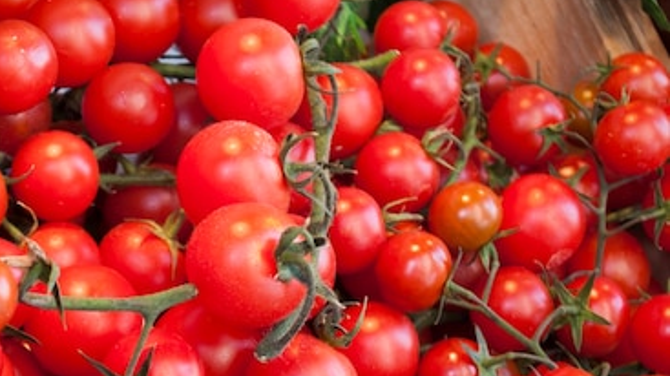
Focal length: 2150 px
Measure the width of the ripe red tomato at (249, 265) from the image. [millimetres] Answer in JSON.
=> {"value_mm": 33}
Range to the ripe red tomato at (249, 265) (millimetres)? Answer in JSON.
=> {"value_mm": 500}
